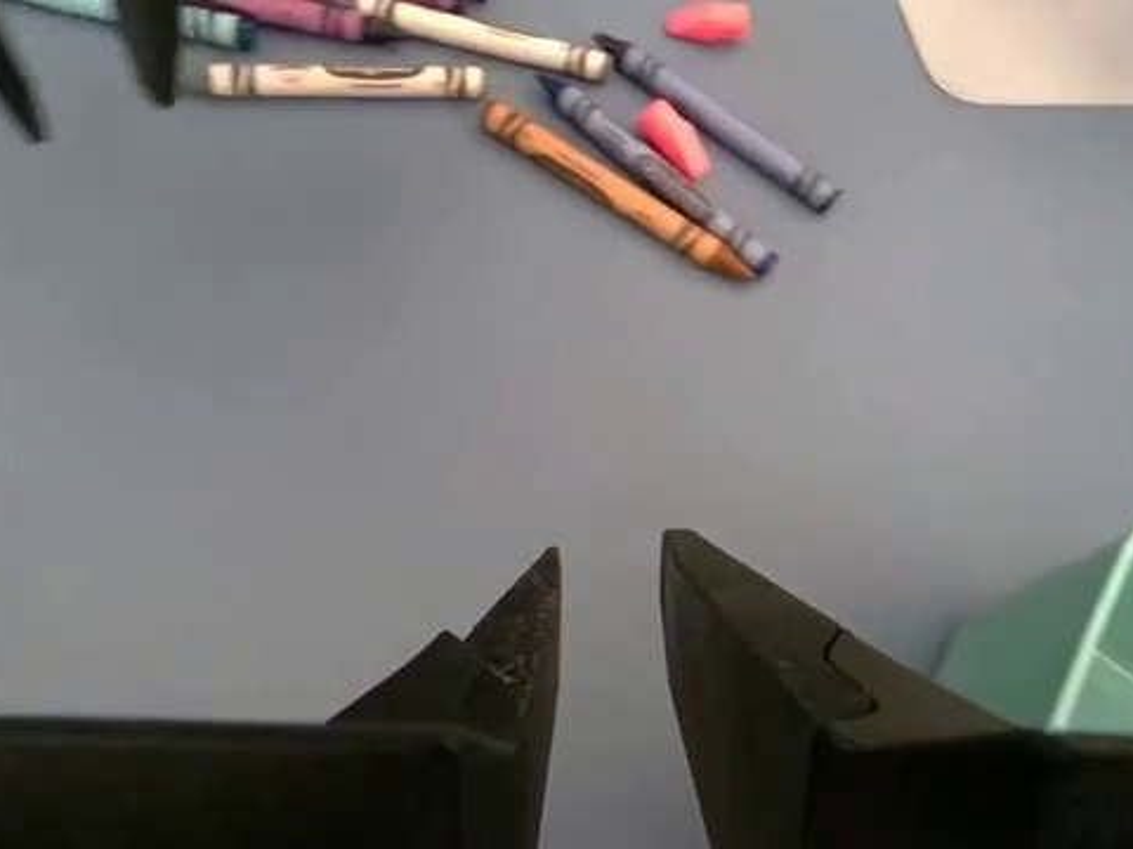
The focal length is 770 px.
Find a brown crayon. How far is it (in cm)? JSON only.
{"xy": [511, 128], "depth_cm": 22.1}
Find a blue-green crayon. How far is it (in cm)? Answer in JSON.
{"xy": [574, 104], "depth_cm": 22.7}
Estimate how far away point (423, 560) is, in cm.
18.0
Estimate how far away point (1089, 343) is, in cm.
23.1
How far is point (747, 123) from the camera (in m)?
0.242
